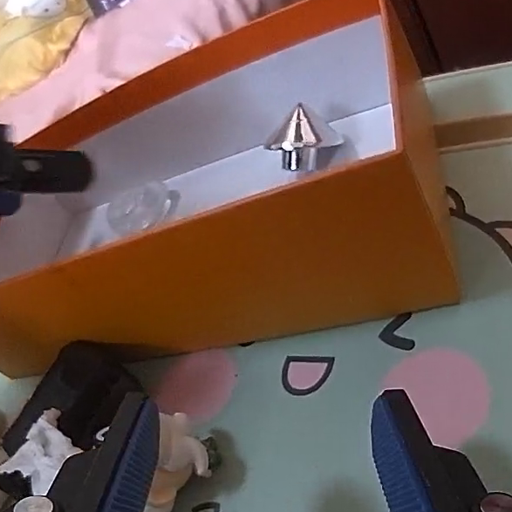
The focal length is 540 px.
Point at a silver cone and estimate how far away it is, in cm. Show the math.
Pixel: (305, 139)
Endpoints: (282, 166), (323, 119)
Apparent span = sqrt((323 - 282)^2 + (166 - 119)^2) = 62 px
Real span: about 2.9 cm
Depth = focal length * real span / apparent span = 540 * 2.9 / 62 = 25.3 cm
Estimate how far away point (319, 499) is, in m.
0.15
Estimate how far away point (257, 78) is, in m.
0.25
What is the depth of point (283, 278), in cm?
16.7
